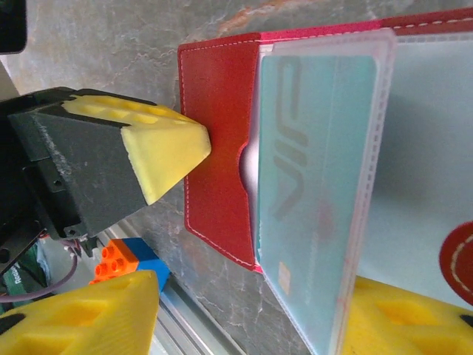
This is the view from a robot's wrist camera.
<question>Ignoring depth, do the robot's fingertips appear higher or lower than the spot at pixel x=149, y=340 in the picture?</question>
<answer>higher</answer>
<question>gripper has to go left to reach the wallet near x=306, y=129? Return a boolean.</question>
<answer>false</answer>
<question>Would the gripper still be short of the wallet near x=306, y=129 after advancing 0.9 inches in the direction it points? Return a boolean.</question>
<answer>false</answer>
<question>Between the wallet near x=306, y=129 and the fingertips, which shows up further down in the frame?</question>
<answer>the fingertips</answer>
